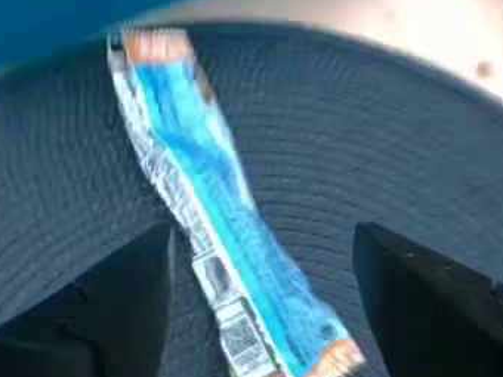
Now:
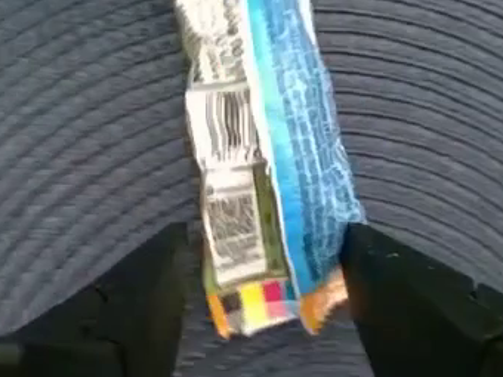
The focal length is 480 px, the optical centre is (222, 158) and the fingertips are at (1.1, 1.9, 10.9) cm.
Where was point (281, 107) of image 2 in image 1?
[243, 258]
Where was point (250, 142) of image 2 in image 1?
[232, 285]
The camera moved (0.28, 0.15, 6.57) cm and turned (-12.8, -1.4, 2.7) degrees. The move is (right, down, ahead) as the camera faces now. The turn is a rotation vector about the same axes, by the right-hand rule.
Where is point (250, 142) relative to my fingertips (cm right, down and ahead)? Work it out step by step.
Same point in image 1: (232, 285)
Lens distortion: too large to triangulate
Depth by eye ~ 10.3 cm
Right of the camera = (x - centre x) * depth / focal length = (250 - 222) * 10.3 / 480 = 0.6 cm
Down from the camera = (y - centre y) * depth / focal length = (142 - 158) * 10.3 / 480 = -0.3 cm
Offset = (right, down, depth) - fingertips = (0.6, -0.3, 10.3) - (1.1, 1.9, 10.9) = (-0.5, -2.2, -0.6) cm
Between the fingers? no
